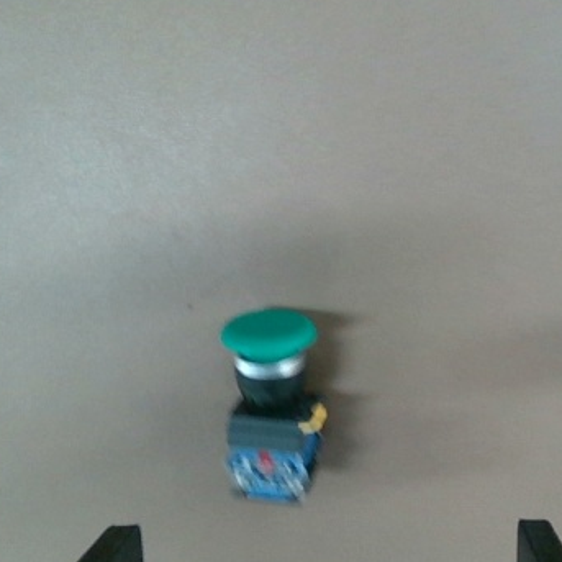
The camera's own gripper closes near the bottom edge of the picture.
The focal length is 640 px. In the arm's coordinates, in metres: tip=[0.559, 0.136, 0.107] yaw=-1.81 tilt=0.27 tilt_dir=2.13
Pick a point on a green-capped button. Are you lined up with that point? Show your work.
Green-capped button: at (267, 335)
Going straight down, the gripper lands at: (400, 366)
Gap right in the picture ~ -0.050 m
Gap up in the picture ~ 0.021 m
Picture right, in the arm's axes = (cos(yaw), sin(yaw)) = (cos(-1.81), sin(-1.81)) = (-0.237, -0.972)
Picture up, in the arm's axes = (-sin(yaw), cos(yaw)) = (0.972, -0.237)
Move = gap right * picture right + gap up * picture up = -0.050 * (-0.237, -0.972) + 0.021 * (0.972, -0.237) = (0.032, 0.044) m
New position = tip + move = (0.559, 0.136) + (0.032, 0.044) = (0.591, 0.180) m
Distance to move = sqrt(0.032**2 + 0.044**2) = 0.054 m
Lined up (within 0.02 m)? 0.054 >= 0.02, so no
